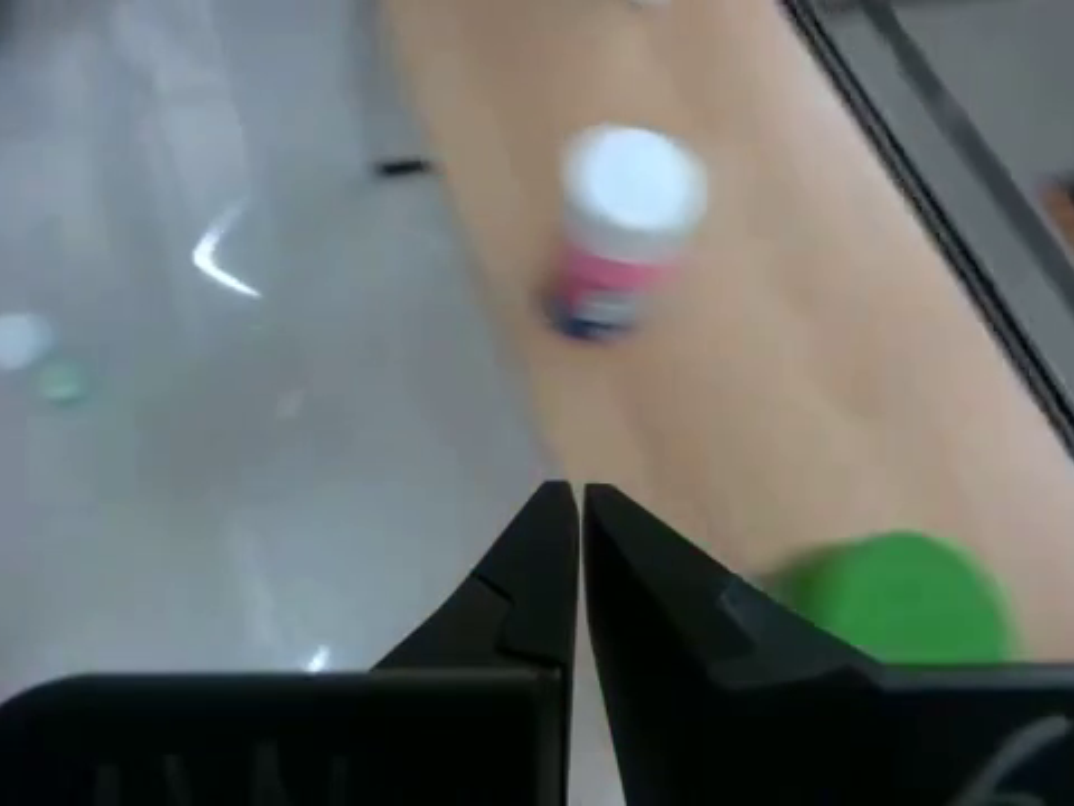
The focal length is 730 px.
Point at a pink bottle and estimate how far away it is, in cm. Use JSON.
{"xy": [634, 182], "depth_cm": 21.1}
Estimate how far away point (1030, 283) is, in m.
1.57
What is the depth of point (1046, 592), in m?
0.26
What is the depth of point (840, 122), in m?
0.33
